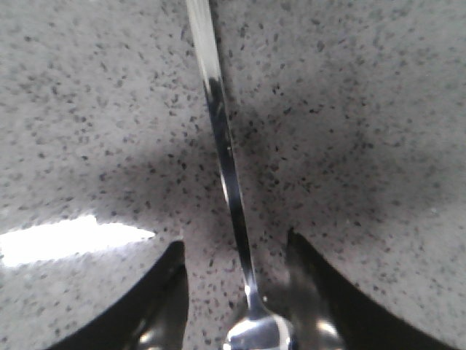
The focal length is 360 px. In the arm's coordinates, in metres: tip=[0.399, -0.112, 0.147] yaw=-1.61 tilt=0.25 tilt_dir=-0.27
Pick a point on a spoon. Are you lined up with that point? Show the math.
Spoon: pixel (226, 167)
Spot straight below the gripper: (234, 233)
Gap right in the image ≈ -0.003 m
Gap up in the image ≈ 0.028 m
Image right, in the arm's axes = (cos(yaw), sin(yaw)) = (cos(-1.61), sin(-1.61)) = (-0.039, -0.999)
Image up, in the arm's axes = (-sin(yaw), cos(yaw)) = (0.999, -0.039)
Move = gap right · image right + gap up · image up = -0.003 · (-0.039, -0.999) + 0.028 · (0.999, -0.039) = (0.028, 0.002) m
New position = tip + move = (0.399, -0.112) + (0.028, 0.002) = (0.427, -0.110) m
Distance to move = √(0.028² + 0.002²) = 0.028 m
Lined up (within 0.02 m)? 0.028 ≥ 0.02, so no
